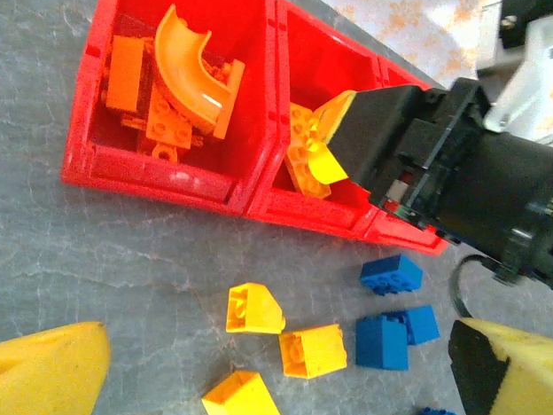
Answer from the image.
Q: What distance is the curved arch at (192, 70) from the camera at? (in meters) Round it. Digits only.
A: 0.24
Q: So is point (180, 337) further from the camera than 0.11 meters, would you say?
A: Yes
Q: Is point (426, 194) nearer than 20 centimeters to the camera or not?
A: Yes
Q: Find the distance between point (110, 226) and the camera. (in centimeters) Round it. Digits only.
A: 23
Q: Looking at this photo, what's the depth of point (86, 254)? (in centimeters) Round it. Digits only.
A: 22
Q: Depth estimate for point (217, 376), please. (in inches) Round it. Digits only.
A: 10
